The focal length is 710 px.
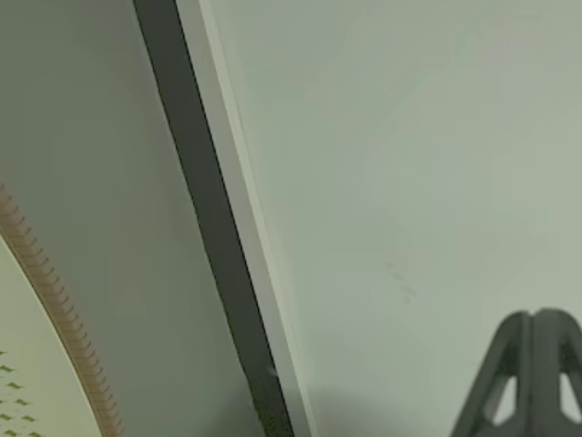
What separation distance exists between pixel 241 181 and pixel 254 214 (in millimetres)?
29

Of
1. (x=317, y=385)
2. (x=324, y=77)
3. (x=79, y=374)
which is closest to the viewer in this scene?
(x=79, y=374)

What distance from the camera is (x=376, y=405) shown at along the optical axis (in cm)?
61.9

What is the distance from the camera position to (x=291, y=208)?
570mm

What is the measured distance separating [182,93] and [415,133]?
162 millimetres

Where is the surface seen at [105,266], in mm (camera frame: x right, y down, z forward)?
(-114, 33, 513)

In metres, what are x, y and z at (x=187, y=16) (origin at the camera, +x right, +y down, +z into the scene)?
(-0.062, -0.131, 0.525)

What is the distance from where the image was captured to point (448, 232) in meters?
0.50

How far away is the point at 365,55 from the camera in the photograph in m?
0.48

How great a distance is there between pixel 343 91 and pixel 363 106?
1.6 centimetres

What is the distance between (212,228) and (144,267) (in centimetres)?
6.6

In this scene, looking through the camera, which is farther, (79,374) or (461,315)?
(461,315)

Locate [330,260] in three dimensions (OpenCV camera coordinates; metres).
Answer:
(0.031, 0.032, 0.572)

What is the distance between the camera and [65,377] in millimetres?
372

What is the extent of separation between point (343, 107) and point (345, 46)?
0.133ft

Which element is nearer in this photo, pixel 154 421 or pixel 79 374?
pixel 79 374

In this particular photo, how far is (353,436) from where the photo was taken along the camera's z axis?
650mm

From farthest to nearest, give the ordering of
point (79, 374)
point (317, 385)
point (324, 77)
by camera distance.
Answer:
point (317, 385), point (324, 77), point (79, 374)

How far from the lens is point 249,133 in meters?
0.56

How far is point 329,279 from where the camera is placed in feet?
1.91

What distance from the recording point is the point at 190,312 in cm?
59.2

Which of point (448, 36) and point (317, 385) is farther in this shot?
point (317, 385)

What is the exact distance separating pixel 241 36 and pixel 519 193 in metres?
0.21
